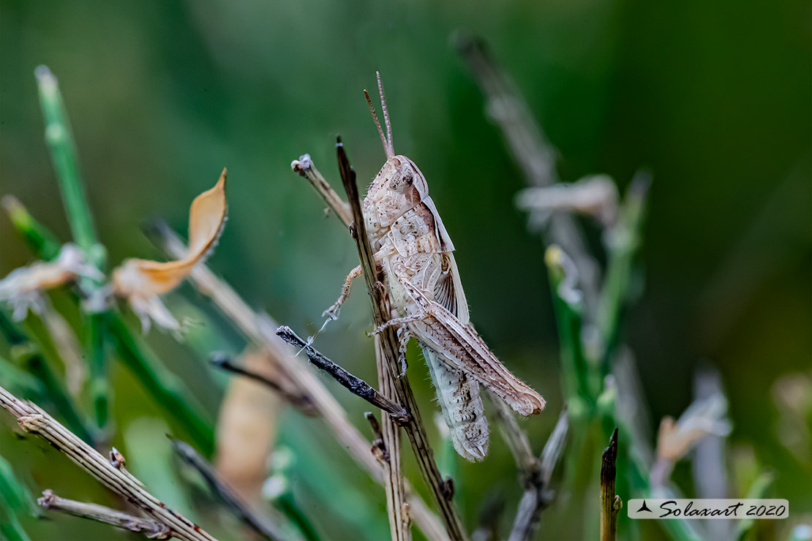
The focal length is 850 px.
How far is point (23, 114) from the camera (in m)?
0.065
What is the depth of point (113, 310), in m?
0.050
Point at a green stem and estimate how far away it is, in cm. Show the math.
Location: (75, 221)
Opposite edges: (44, 66), (104, 423)
Size in pixels = √((104 − 44)² + (423 − 66)²) = 362 px
Physical size ≈ 2.1 cm
Distance = focal length × physical size ÷ size in pixels = 850 × 2.1 ÷ 362 = 4.9 cm
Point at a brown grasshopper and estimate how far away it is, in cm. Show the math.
Location: (432, 297)
Opposite edges: (363, 93), (484, 457)
Size in pixels = √((484 − 363)² + (457 − 93)²) = 384 px
Physical size ≈ 2.2 cm
Distance = focal length × physical size ÷ size in pixels = 850 × 2.2 ÷ 384 = 4.9 cm
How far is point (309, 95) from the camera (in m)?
0.075
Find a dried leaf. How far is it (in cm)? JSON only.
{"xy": [173, 273], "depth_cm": 4.6}
